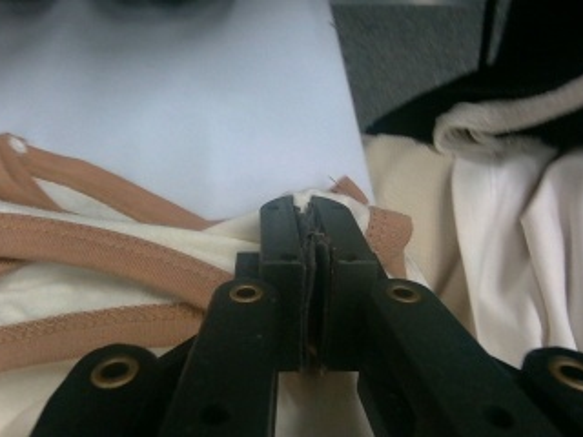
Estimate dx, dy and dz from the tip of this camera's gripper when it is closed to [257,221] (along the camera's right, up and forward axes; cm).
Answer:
(-1.2, 0.1, 0.2)

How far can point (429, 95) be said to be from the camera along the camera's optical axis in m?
0.251

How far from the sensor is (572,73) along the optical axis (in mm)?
182

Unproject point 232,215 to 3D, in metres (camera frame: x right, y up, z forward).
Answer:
(-0.020, 0.001, 0.129)

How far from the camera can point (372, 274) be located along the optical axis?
3.10 inches

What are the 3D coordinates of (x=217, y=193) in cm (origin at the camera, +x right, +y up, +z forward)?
(-2.6, 0.9, 13.7)

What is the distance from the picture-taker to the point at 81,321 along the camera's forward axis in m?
0.091

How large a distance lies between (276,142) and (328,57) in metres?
0.050

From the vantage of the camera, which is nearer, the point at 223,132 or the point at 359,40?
the point at 223,132

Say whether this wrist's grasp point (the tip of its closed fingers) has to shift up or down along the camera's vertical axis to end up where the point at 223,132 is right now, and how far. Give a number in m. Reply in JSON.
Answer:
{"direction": "up", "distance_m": 0.035}

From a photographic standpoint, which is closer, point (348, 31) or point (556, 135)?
point (556, 135)

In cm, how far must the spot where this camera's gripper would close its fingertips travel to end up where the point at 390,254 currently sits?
2.8

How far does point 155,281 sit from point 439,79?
978mm

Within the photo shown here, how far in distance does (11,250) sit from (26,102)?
0.083 metres

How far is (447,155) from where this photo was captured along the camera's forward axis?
232 millimetres

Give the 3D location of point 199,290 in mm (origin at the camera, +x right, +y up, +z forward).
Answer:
(-23, -18, 95)

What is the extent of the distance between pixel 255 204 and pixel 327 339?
63 mm

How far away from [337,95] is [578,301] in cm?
12.3

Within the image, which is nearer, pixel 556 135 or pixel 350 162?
pixel 350 162

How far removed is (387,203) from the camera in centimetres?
20.4

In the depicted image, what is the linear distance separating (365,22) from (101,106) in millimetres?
990

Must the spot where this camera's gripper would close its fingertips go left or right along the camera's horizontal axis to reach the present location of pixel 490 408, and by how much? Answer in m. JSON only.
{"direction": "right", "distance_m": 0.022}

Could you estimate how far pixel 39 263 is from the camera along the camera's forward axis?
0.315ft

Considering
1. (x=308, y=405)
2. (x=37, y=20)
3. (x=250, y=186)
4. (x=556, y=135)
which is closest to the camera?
(x=308, y=405)

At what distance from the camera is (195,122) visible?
0.487ft

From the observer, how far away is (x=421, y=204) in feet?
0.675

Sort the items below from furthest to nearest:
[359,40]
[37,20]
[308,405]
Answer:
[359,40]
[37,20]
[308,405]
